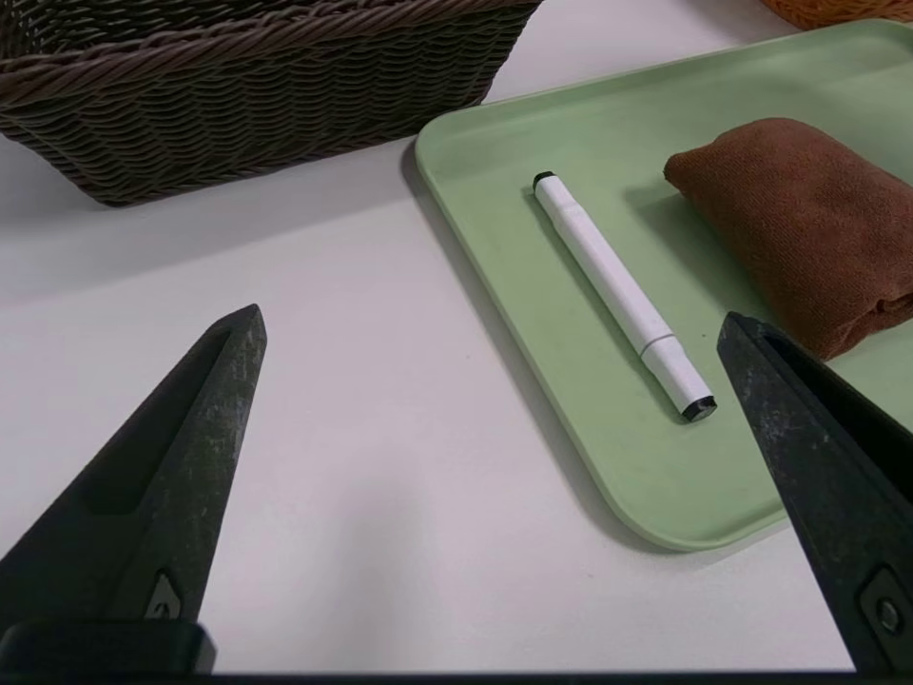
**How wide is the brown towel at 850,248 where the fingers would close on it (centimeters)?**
The brown towel at 850,248: about 7 cm.

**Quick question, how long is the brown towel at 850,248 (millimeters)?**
Roughly 116 mm.

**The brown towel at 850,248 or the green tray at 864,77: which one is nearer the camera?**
The brown towel is closest.

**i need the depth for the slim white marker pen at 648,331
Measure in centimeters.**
Maybe 27 cm.

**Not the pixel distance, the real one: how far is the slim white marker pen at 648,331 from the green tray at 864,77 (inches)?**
~12 in

